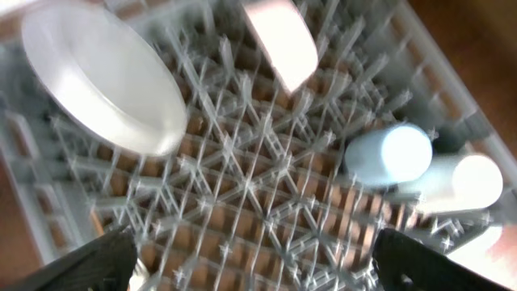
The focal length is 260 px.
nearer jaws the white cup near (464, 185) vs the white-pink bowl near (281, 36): The white-pink bowl
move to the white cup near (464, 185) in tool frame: Right by 8.8 in, down by 3.4 in, forward by 6.6 in
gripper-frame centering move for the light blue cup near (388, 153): Right by 5.5 in, down by 2.1 in
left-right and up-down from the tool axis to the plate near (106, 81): Left by 5.2 in, up by 1.1 in
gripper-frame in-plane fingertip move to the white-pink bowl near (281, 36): Right by 1.0 in, up by 2.4 in
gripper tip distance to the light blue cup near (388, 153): 9.3 in
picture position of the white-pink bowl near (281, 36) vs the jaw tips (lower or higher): Higher
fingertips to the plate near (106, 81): 8.2 in
